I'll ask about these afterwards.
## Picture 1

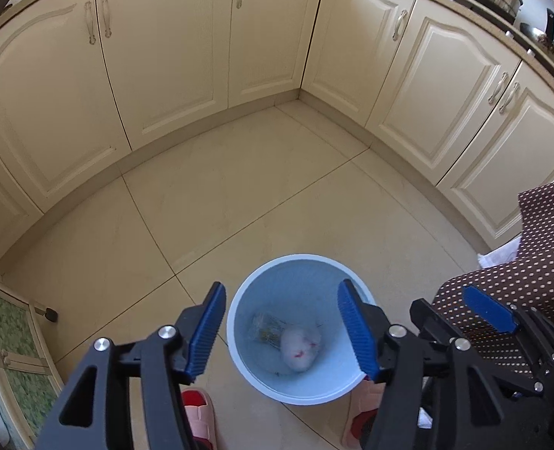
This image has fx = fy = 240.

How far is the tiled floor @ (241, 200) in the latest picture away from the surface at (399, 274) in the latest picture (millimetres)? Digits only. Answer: 565
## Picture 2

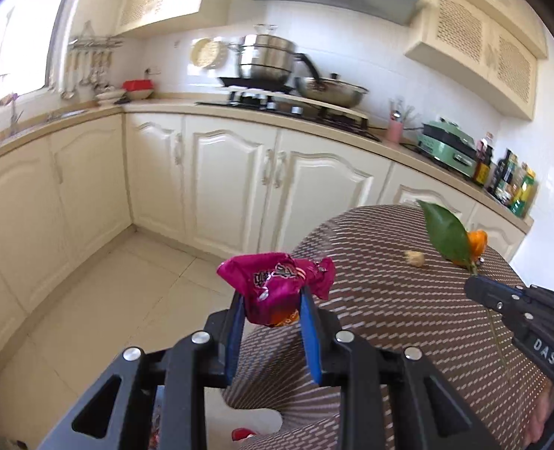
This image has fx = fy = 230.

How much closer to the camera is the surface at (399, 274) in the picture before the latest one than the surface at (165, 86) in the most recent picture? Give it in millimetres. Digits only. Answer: 602
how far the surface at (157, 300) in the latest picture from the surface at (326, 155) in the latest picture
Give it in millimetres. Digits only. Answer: 925
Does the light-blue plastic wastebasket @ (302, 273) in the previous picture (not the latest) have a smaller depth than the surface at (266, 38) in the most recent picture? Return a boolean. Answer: true
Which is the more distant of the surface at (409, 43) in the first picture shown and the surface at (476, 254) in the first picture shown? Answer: surface at (476, 254) in the first picture shown
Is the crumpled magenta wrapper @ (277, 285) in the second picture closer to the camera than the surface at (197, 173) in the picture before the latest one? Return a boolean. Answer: true
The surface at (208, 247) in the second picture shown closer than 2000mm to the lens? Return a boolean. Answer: true
